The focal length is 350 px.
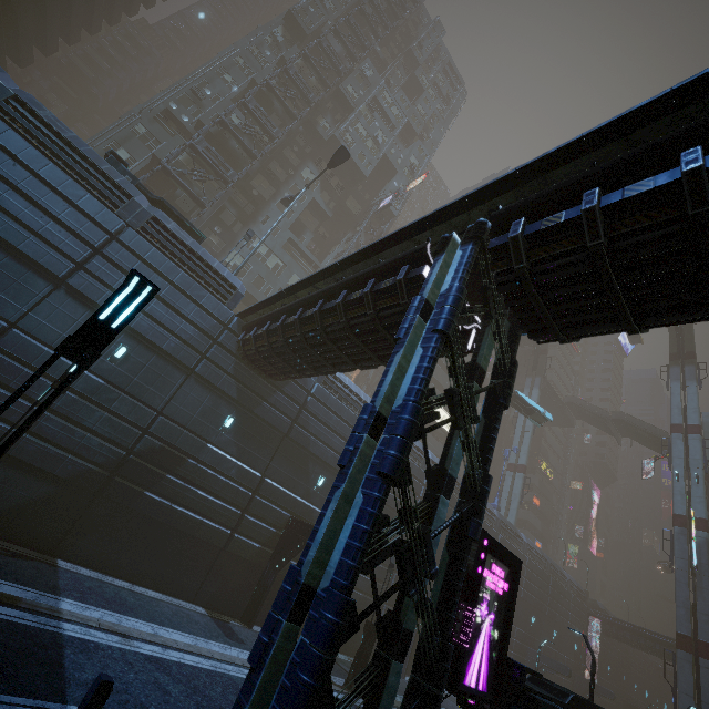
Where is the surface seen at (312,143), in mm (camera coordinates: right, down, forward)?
(-4944, -25115, 42188)

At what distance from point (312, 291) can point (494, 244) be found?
8.07 metres

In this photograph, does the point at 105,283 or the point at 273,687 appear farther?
the point at 105,283

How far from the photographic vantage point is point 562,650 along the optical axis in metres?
37.7

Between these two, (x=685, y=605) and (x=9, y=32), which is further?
(x=9, y=32)

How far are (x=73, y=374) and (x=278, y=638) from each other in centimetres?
442

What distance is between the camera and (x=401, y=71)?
56125 millimetres

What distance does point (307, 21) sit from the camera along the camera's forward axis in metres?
41.9

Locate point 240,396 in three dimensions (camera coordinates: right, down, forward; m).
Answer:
(-5.77, 2.11, 18.02)

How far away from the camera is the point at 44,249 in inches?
538

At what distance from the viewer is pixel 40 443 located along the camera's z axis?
42.4ft

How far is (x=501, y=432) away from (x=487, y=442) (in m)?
57.8

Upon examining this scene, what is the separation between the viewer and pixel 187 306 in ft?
55.3

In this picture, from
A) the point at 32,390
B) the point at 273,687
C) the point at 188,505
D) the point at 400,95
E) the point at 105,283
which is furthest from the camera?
the point at 400,95

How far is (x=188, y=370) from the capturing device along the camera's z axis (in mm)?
16750

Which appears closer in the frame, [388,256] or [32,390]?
[388,256]

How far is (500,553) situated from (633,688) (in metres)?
68.9

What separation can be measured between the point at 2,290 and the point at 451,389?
53.0ft

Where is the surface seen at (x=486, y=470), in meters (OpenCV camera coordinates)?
(2.79, 2.44, 7.47)

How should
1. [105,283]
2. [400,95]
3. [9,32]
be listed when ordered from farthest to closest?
[400,95] > [9,32] > [105,283]

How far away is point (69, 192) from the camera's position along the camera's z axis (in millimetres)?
14391

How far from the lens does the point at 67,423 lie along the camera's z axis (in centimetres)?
1350

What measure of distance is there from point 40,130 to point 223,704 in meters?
21.2
